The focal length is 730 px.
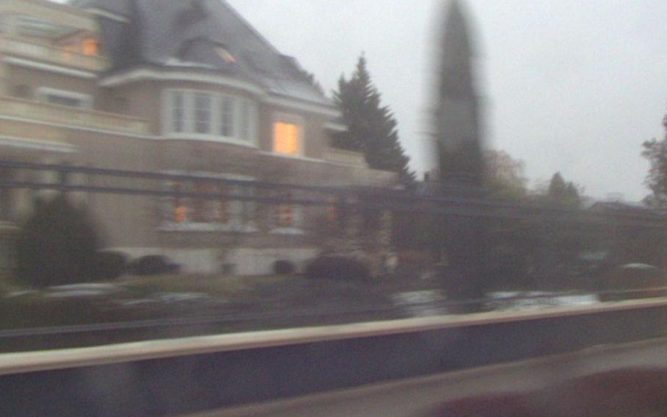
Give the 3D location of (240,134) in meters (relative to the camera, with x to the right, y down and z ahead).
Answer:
(-3.76, -2.87, 29.85)

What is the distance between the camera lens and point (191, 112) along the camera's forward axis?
28.5 metres

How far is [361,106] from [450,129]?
194ft

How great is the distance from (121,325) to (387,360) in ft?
9.64

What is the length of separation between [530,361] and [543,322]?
89 centimetres

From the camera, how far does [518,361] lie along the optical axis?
8734mm

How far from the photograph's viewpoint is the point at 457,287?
10501 mm

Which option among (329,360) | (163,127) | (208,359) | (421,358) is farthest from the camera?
(163,127)

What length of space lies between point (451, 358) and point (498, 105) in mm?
3936

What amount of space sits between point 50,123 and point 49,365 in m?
19.8

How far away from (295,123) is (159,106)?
7681 mm

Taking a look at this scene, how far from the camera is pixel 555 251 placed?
9903mm

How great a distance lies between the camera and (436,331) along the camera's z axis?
8.07 meters

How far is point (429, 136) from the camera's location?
35.0 ft

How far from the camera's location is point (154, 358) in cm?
578

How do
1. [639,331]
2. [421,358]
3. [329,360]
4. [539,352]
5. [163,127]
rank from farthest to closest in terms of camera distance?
[163,127]
[639,331]
[539,352]
[421,358]
[329,360]

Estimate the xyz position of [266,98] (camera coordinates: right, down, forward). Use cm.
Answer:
(-289, -455, 3209)

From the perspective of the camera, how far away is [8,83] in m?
26.8

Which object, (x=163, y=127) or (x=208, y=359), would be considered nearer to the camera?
(x=208, y=359)

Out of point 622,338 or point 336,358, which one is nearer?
point 336,358

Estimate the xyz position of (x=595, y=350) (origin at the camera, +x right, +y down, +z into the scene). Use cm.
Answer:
(352, 183, 966)

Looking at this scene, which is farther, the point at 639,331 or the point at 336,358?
the point at 639,331

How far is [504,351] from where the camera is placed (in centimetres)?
891
